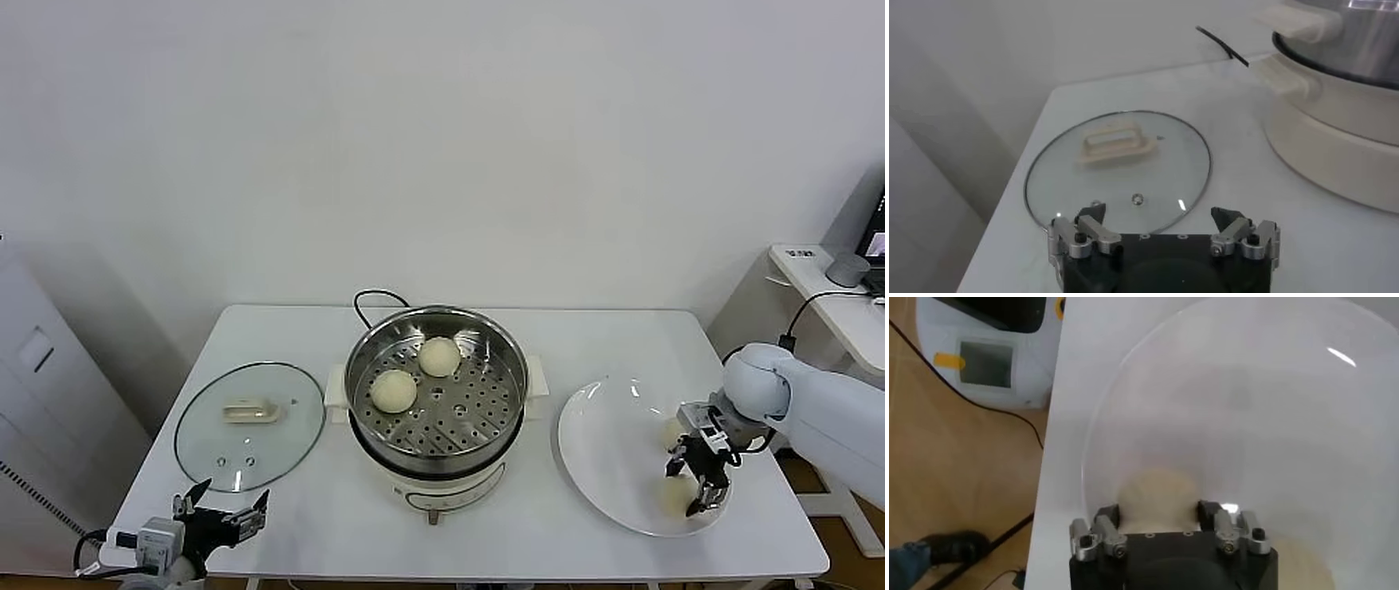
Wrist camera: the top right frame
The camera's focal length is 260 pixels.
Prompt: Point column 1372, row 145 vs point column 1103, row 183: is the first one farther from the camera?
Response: No.

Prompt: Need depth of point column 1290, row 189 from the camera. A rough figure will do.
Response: Around 32 cm.

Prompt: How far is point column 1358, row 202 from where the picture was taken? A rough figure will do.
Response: Around 30 cm.

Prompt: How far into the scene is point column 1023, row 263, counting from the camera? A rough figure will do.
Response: Around 30 cm.

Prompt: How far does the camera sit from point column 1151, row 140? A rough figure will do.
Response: Around 39 cm.

